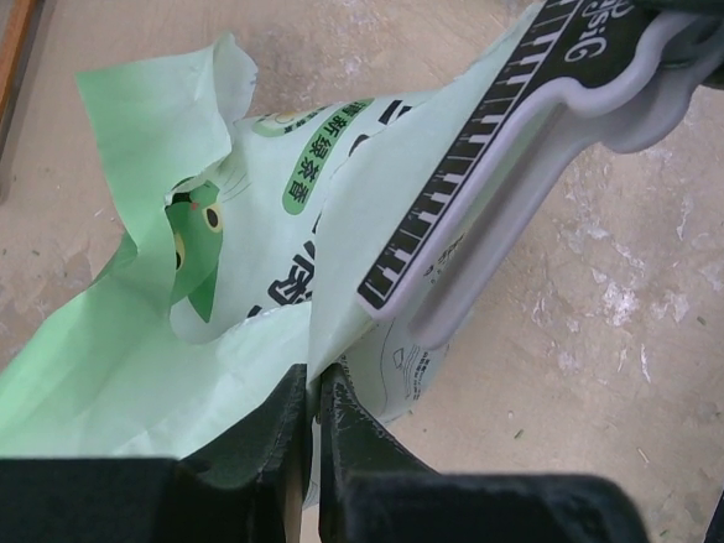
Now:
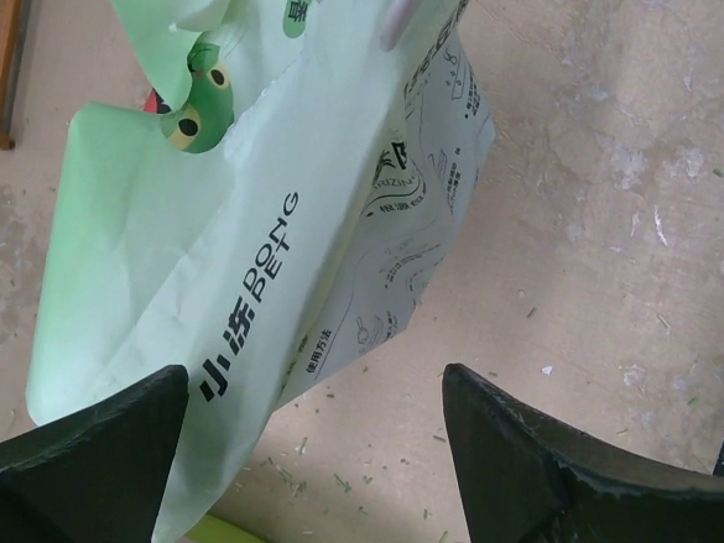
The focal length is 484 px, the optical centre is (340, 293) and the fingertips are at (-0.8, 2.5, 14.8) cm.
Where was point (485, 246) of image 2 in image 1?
[479, 365]
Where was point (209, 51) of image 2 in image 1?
[207, 188]
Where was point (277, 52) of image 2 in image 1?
[272, 209]
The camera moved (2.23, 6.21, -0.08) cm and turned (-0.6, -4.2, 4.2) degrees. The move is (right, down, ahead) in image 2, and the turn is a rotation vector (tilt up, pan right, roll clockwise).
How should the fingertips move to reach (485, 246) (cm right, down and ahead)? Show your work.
In image 1: (479, 365)
Lens distortion: small
With the camera's turn undone = (479, 365) rotated by (0.6, 4.2, -4.2) degrees = (523, 350)
Disparity in y = 350 - 246 = 104 px
Pixels from centre = 350 - 293 = 57 px
Depth = (focal length · move down - pixels from centre · move ahead) / disparity = (484 · 6.21 - 57 · (-0.08)) / 104 = (3005.64 - (-4.56)) / 104 = 3010.2 / 104 = 28.9 cm
Right of the camera = (x - centre x) · depth / focal length = (485 - 340) · 28.9 / 484 = 8.7 cm
Down from the camera = (y - centre y) · depth / focal length = (246 - 293) · 28.9 / 484 = -2.8 cm
From the fingertips = (right, down, depth) - fingertips = (8.7, -2.8, 28.9) - (-0.8, 2.5, 14.8) = (9.5, -5.3, 14.1) cm
Between the fingers? no
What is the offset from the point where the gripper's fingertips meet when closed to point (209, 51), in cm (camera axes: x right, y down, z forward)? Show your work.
In image 1: (207, 188)
Lens distortion: small
With the camera's turn undone = (207, 188) rotated by (0.6, 4.2, -4.2) degrees = (237, 193)
Disparity in y = 193 - 51 = 142 px
Pixels from centre = 193 - 293 = -100 px
Depth = (focal length · move down - pixels from centre · move ahead) / disparity = (484 · 6.21 - (-100) · (-0.08)) / 142 = (3005.64 - 8) / 142 = 2997.64 / 142 = 21.1 cm
Right of the camera ≈ -5.8 cm
Down from the camera ≈ -10.7 cm
From the fingertips = (right, down, depth) - fingertips = (-5.8, -10.7, 21.1) - (-0.8, 2.5, 14.8) = (-5.0, -13.2, 6.3) cm
Between the fingers? no
